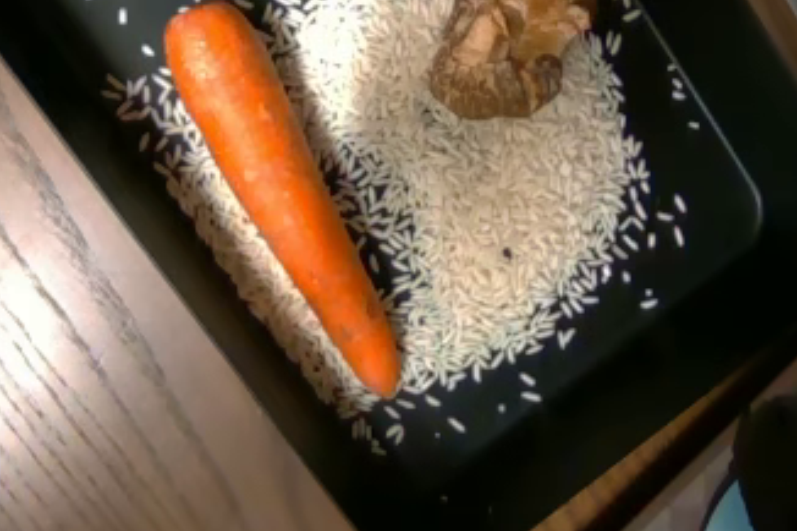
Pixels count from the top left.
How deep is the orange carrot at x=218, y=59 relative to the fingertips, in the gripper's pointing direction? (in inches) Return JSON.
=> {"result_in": 5.7}
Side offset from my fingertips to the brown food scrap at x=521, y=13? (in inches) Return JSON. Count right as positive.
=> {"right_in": 1.9}
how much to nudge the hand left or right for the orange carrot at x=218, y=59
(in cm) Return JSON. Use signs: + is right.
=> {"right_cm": -4.2}
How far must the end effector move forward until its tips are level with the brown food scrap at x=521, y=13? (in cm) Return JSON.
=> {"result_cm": 17.0}
